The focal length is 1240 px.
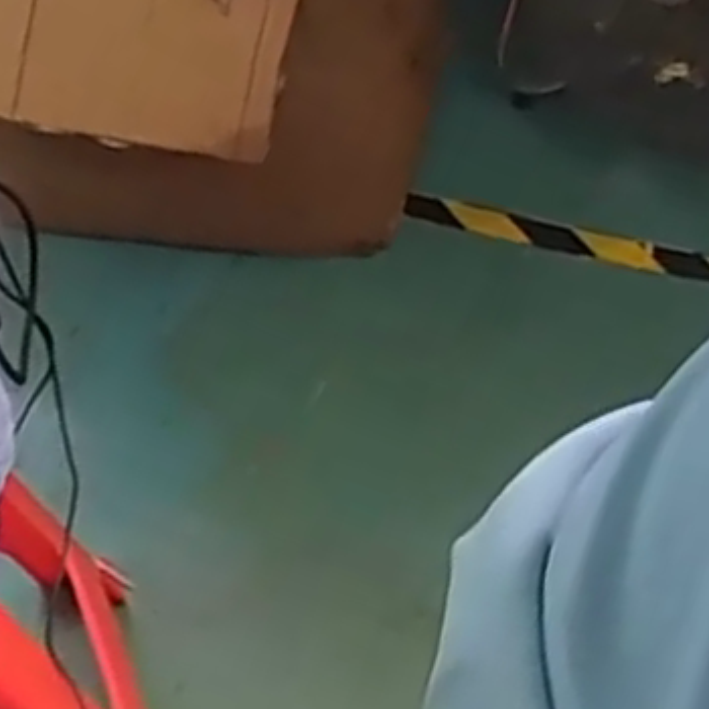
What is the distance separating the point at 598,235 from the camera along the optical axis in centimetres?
147.2

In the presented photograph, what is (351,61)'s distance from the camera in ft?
4.610

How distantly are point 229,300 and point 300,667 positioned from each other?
17.81 inches

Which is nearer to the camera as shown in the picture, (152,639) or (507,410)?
(152,639)

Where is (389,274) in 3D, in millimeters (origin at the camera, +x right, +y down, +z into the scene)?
(43, -96, 1478)

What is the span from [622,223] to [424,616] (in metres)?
0.540

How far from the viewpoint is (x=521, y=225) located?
1.492 meters

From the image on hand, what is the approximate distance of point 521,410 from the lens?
137.3 cm

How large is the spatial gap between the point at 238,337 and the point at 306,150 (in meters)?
0.229

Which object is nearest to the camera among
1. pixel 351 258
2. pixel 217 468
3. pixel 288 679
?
pixel 288 679

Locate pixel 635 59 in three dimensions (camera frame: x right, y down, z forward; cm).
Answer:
(34.2, -35.9, 147.0)

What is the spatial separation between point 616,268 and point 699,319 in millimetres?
123

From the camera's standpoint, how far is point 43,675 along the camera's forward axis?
90.7cm

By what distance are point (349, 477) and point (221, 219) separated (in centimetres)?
34.6

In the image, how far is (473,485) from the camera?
4.368 feet

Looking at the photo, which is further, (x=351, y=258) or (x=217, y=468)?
(x=351, y=258)

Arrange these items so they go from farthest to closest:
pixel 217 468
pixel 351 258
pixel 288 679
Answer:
pixel 351 258
pixel 217 468
pixel 288 679

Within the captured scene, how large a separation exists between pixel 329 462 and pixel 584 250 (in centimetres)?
40.0

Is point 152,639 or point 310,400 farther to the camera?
point 310,400

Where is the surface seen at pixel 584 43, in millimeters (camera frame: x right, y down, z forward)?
(284, -383, 1489)

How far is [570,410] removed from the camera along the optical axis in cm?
135.5

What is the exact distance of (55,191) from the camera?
145.8 centimetres

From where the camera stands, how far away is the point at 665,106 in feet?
4.845
